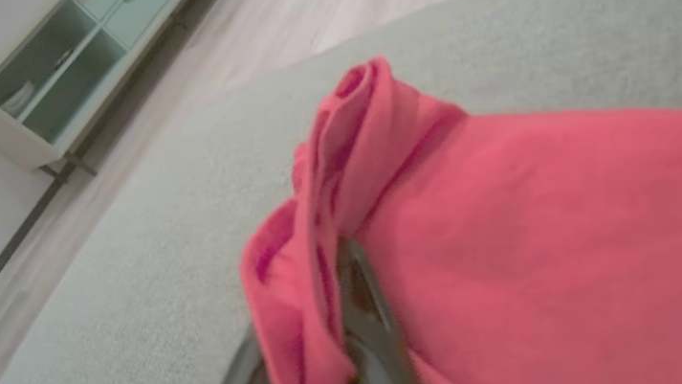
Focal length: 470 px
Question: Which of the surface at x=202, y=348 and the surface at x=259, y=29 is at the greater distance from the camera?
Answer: The surface at x=259, y=29.

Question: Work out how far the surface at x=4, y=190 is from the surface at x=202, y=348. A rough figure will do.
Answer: 2.1 m.

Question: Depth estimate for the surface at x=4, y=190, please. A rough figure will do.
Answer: 1.9 m.

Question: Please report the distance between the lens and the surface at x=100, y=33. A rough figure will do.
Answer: 1.9 m.

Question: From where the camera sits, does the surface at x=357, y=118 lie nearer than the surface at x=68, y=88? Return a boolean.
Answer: True

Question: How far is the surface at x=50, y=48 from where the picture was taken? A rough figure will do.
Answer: 1.8 m.

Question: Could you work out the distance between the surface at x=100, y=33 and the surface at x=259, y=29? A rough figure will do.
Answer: 0.7 m.

